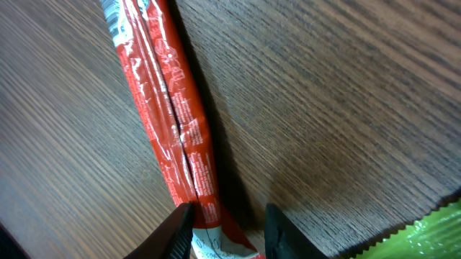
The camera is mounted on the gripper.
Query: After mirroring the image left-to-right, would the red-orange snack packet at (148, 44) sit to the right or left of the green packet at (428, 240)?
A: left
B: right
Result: B
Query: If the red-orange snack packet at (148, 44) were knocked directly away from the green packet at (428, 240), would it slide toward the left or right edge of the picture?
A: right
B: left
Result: B
